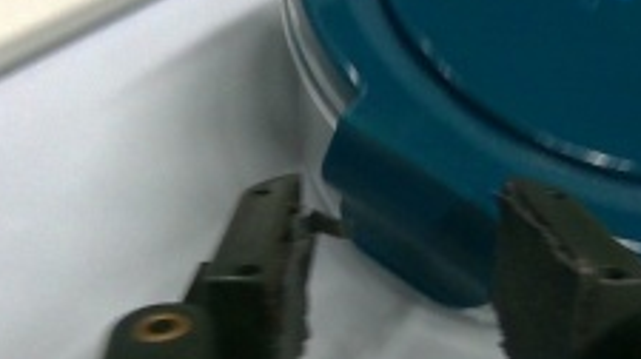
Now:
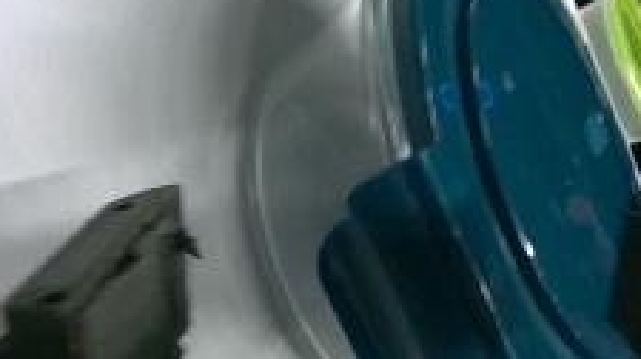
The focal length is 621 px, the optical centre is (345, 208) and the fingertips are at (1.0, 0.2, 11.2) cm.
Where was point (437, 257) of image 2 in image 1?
[403, 187]
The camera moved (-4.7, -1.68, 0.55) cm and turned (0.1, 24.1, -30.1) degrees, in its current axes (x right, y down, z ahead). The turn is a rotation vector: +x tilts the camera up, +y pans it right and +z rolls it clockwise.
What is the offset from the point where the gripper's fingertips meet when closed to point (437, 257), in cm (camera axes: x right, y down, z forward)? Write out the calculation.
In image 1: (403, 187)
Lens distortion: small
Corrected for the turn = (403, 187) rotated by (-0.1, -24.1, 30.1) degrees = (150, 150)
Shift in x = 150 - 437 = -287 px
Pixels from centre = 150 - 345 = -195 px
Depth = (focal length × move right - pixels from centre × move ahead) / shift = (621 × (-4.7) - (-195) × 0.55) / (-287) = (-2918.7 - (-107.25)) / (-287) = -2811.45 / (-287) = 9.8 cm
Right of the camera = (x - centre x) × depth / focal length = (437 - 345) × 9.8 / 621 = 1.5 cm
Down from the camera = (y - centre y) × depth / focal length = (257 - 208) × 9.8 / 621 = 0.8 cm
Offset = (right, down, depth) - fingertips = (1.5, 0.8, 9.8) - (1.0, 0.2, 11.2) = (0.5, 0.6, -1.4) cm
Is that point where the fingertips would close? yes
